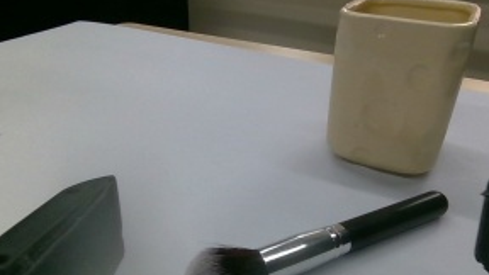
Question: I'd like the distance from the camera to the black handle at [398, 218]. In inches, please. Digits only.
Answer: 8.4

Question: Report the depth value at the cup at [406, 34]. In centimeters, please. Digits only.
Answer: 21.4

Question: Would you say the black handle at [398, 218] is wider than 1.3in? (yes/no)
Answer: no

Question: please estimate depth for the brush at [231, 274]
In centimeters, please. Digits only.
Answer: 17.0

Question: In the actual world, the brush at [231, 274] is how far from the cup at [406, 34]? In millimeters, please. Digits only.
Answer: 166

